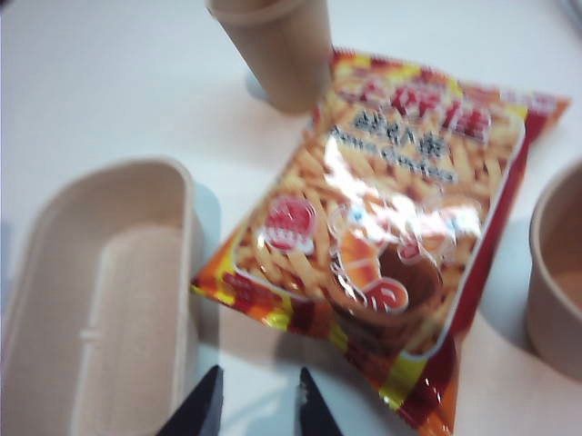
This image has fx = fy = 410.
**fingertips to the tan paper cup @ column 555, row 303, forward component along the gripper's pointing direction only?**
I'd say 32 mm.

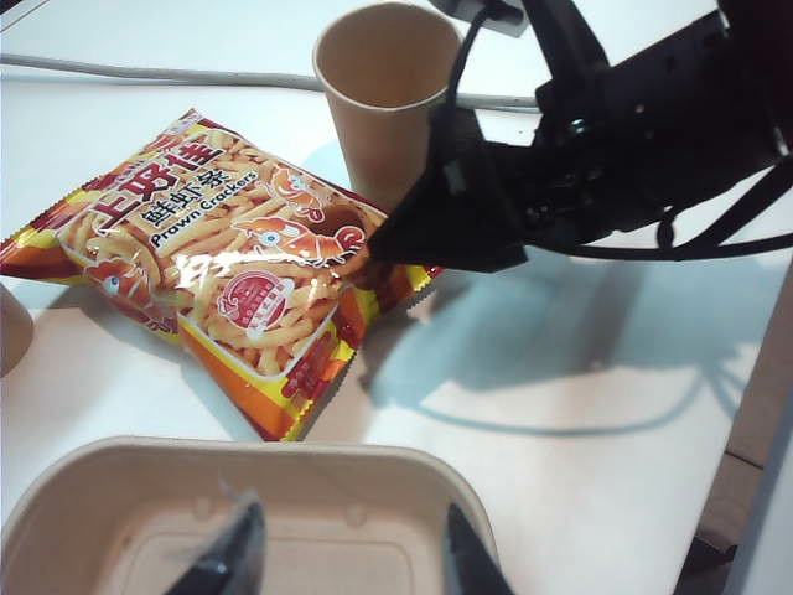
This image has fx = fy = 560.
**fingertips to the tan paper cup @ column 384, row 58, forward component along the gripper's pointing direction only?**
I'd say 261 mm.

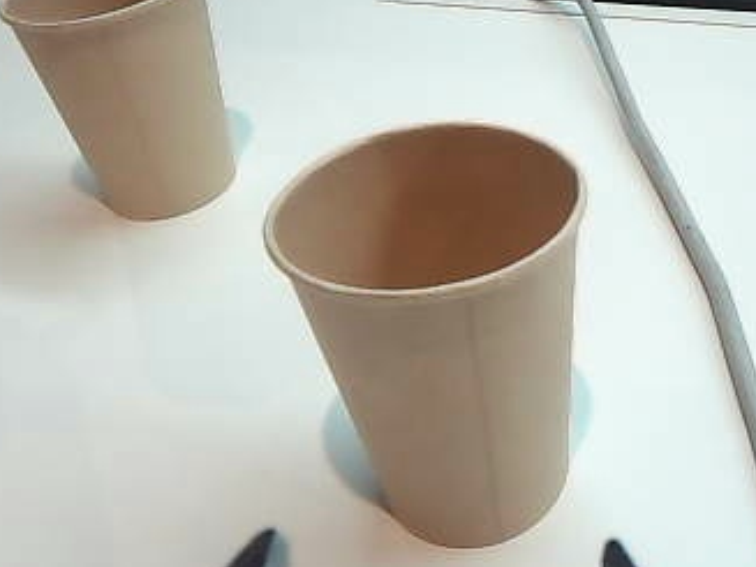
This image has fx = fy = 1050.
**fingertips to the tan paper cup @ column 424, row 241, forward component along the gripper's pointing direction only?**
I'd say 173 mm.

